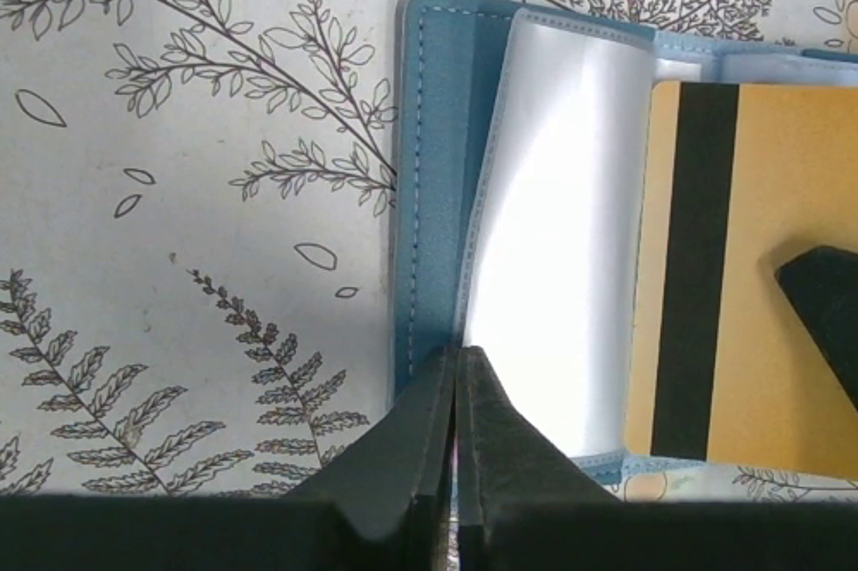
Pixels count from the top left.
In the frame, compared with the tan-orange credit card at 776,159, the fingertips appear lower.
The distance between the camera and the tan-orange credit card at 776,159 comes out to 158 millimeters.
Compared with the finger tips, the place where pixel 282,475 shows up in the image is lower.
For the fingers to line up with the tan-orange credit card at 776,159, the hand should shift 68 millimeters to the right.
